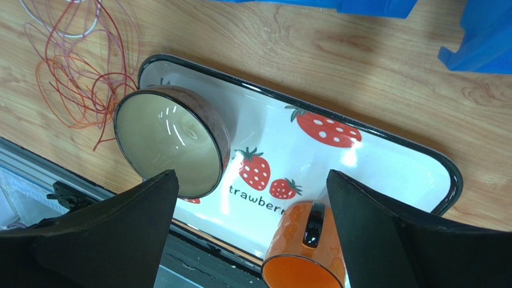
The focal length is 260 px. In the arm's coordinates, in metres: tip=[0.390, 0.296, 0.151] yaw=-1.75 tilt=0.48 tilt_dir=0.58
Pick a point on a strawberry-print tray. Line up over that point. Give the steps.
Strawberry-print tray: at (295, 140)
Where the gripper would land: (295, 99)
Error right in the picture ≈ 0.001 m
Error up in the picture ≈ -0.053 m
Picture right, in the arm's axes = (cos(yaw), sin(yaw)) = (cos(-1.75), sin(-1.75)) = (-0.178, -0.984)
Picture up, in the arm's axes = (-sin(yaw), cos(yaw)) = (0.984, -0.178)
Move = error right · picture right + error up · picture up = 0.001 · (-0.178, -0.984) + (-0.053) · (0.984, -0.178) = (-0.052, 0.008) m
Goal = tip + move = (0.390, 0.296) + (-0.052, 0.008) = (0.338, 0.304) m
Distance to move = √((-0.052)² + 0.008²) = 0.053 m
Already lined up (within 0.02 m)? 0.053 ≥ 0.02, so no
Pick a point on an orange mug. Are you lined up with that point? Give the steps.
Orange mug: at (303, 263)
Where the gripper would land: (295, 99)
Error right in the picture ≈ 0.033 m
Error up in the picture ≈ -0.139 m
Picture right, in the arm's axes = (cos(yaw), sin(yaw)) = (cos(-1.75), sin(-1.75)) = (-0.178, -0.984)
Picture up, in the arm's axes = (-sin(yaw), cos(yaw)) = (0.984, -0.178)
Move = error right · picture right + error up · picture up = 0.033 · (-0.178, -0.984) + (-0.139) · (0.984, -0.178) = (-0.143, -0.008) m
Goal = tip + move = (0.390, 0.296) + (-0.143, -0.008) = (0.247, 0.288) m
Distance to move = √((-0.143)² + (-0.008)²) = 0.143 m
Lined up (within 0.02 m)? 0.143 ≥ 0.02, so no
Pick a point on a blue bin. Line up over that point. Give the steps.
Blue bin: at (482, 56)
Where the gripper would land: (295, 99)
Error right in the picture ≈ 0.107 m
Error up in the picture ≈ 0.061 m
Picture right, in the arm's axes = (cos(yaw), sin(yaw)) = (cos(-1.75), sin(-1.75)) = (-0.178, -0.984)
Picture up, in the arm's axes = (-sin(yaw), cos(yaw)) = (0.984, -0.178)
Move = error right · picture right + error up · picture up = 0.107 · (-0.178, -0.984) + 0.061 · (0.984, -0.178) = (0.041, -0.116) m
Goal = tip + move = (0.390, 0.296) + (0.041, -0.116) = (0.431, 0.180) m
Distance to move = √(0.041² + (-0.116)²) = 0.123 m
Already lined up (within 0.02 m)? 0.123 ≥ 0.02, so no
